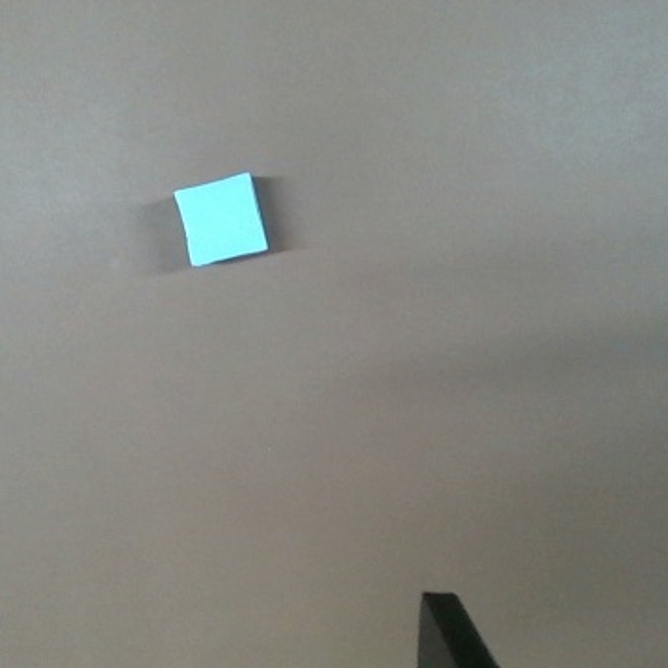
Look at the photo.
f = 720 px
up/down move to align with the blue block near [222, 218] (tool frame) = 5.4 in up.
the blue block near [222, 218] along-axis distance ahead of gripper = 15.7 in.
